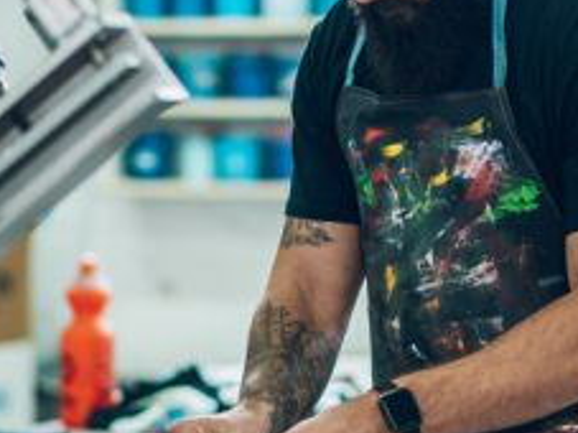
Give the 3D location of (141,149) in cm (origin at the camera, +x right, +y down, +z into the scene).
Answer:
(-38, -18, 565)

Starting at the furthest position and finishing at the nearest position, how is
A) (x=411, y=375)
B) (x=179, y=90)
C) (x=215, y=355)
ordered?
(x=215, y=355), (x=411, y=375), (x=179, y=90)

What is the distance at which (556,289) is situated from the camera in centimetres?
231

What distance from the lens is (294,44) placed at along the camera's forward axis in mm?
5690

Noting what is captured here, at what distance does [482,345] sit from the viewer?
2.34 meters

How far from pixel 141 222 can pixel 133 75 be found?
4.26 meters

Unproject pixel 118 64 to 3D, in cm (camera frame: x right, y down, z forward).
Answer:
(-13, -12, 167)

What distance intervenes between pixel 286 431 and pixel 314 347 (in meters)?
0.26

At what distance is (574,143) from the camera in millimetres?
2262

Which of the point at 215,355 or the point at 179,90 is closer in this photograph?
the point at 179,90

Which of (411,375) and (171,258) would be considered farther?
(171,258)

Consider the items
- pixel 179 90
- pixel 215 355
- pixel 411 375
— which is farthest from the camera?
pixel 215 355

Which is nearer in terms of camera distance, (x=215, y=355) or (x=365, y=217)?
(x=365, y=217)

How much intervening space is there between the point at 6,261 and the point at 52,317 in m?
0.47

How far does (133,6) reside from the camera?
18.4 feet

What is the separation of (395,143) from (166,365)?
3.53 metres

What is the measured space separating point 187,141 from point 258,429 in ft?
11.0

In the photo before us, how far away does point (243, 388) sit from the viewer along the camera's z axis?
2438 millimetres

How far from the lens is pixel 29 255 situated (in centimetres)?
566

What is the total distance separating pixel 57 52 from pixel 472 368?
0.68m

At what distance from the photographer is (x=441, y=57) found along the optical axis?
2.36 metres

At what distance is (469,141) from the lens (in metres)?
2.34

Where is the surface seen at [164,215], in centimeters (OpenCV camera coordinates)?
(-34, 0, 593)
